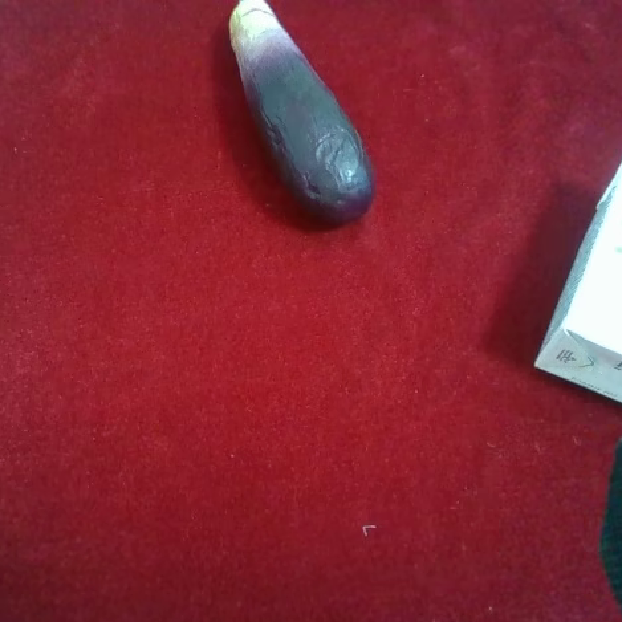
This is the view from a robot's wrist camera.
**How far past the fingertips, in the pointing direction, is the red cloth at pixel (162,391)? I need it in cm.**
23.4

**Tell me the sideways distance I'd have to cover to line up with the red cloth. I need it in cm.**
4.1 to the left

